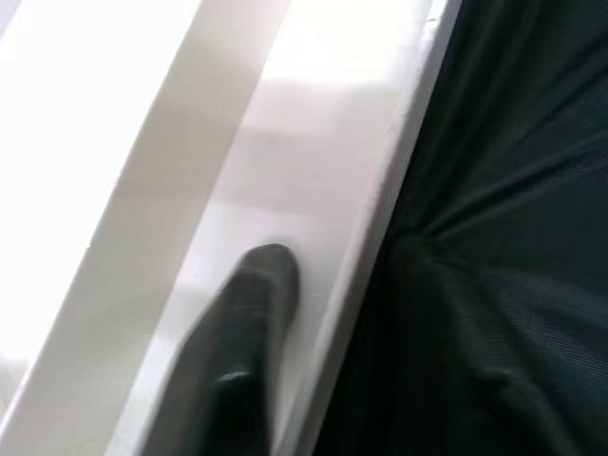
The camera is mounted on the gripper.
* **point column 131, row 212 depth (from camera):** 94mm.
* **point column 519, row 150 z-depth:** 96mm.
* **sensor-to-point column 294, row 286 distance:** 97mm.
